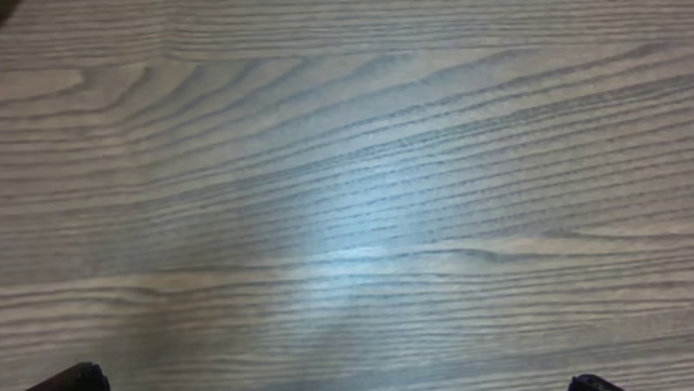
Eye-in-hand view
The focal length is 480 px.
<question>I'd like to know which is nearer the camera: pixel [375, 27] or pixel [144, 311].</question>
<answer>pixel [144, 311]</answer>
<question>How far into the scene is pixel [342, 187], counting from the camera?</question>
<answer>approx. 28.9 cm</answer>
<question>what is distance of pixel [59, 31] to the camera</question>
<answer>approx. 28.3 cm</answer>
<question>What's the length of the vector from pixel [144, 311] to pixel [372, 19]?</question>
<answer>approx. 22.2 cm</answer>
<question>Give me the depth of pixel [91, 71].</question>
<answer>approx. 28.2 cm</answer>
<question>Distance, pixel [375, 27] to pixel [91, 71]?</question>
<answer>approx. 17.2 cm</answer>
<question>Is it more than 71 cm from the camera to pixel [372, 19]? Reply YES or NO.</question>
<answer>NO</answer>
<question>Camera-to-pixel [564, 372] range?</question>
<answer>approx. 29.0 cm</answer>
